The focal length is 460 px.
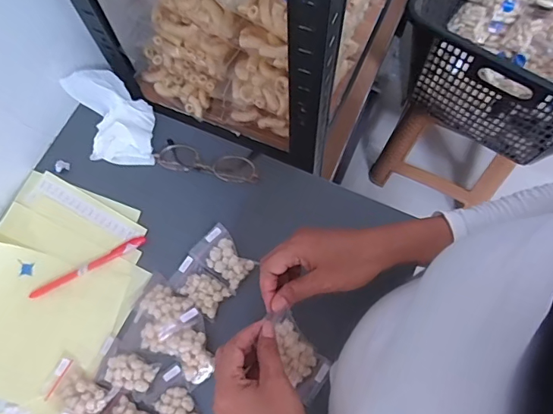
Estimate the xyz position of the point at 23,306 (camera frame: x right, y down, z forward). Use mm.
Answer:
(-295, 116, 532)

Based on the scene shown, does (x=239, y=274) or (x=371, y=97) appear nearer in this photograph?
(x=239, y=274)

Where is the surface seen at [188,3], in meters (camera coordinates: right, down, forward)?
(-0.101, -0.233, 0.524)

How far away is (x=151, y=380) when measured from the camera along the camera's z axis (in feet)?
1.620

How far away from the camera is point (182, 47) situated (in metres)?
0.579

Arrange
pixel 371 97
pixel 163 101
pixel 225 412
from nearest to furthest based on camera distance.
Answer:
pixel 225 412, pixel 163 101, pixel 371 97

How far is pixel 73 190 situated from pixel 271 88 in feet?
0.923

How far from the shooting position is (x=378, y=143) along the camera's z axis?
5.298 feet

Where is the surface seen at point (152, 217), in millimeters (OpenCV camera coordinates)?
(-152, 13, 562)

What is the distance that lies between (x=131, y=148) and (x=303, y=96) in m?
0.236

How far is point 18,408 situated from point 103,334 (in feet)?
0.377

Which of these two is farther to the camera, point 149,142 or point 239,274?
point 149,142

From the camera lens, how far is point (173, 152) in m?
0.585

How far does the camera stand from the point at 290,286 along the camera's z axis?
1.383ft

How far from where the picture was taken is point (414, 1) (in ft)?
2.555

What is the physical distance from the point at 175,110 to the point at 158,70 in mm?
58

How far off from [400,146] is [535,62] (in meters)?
0.425

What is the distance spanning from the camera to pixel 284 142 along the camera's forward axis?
621 millimetres

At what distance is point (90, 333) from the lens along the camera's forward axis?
51.7cm

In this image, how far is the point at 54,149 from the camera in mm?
597

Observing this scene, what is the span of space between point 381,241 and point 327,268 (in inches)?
2.11

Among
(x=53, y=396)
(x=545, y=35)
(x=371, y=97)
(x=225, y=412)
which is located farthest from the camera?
(x=371, y=97)
